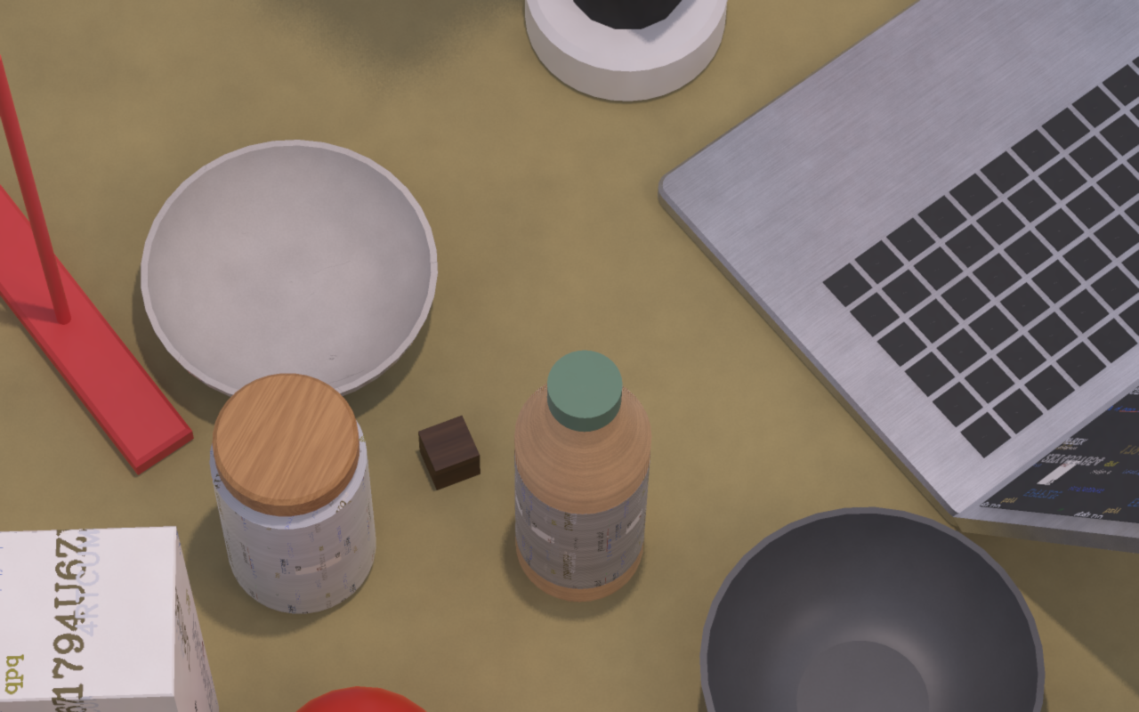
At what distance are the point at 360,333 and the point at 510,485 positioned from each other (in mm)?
100

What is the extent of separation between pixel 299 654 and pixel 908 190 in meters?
0.354

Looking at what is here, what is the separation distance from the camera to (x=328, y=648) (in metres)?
1.476

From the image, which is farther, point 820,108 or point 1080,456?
point 820,108

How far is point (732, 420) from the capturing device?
1.526 meters

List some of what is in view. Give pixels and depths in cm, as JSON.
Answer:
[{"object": "bowl", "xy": [289, 267], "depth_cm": 155.3}, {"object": "bottle", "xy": [581, 480], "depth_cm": 137.9}]

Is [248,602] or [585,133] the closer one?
[248,602]

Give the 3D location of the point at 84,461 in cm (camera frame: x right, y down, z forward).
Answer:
(-21.6, 4.7, 151.4)

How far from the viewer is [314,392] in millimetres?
1398

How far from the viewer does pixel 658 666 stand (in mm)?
1474

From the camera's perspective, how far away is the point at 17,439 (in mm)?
1518

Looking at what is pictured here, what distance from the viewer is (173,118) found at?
5.221 feet

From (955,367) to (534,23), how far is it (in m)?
0.255

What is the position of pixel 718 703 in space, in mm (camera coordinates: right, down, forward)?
(63, 146, 1431)

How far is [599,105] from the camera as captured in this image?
1597 mm

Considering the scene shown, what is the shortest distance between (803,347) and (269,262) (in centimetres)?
24.7

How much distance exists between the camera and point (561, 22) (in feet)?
5.170
